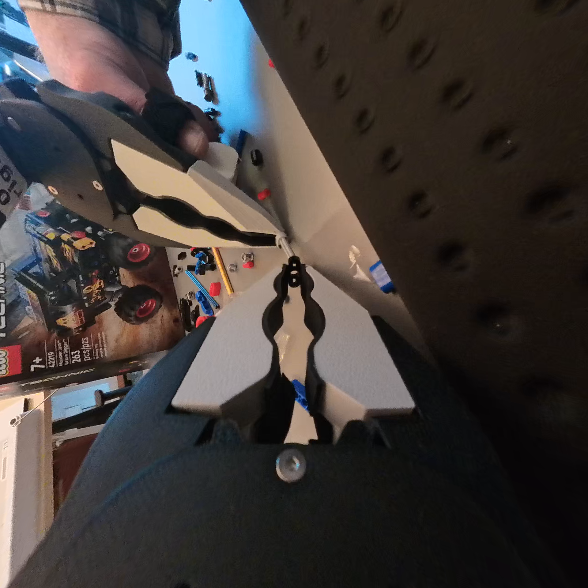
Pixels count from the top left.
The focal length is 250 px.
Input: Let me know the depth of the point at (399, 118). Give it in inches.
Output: approx. 3.5 in
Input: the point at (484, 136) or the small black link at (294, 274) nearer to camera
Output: the point at (484, 136)
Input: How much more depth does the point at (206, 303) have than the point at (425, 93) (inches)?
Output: approx. 7.5 in
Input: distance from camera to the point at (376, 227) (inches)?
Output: approx. 4.0 in
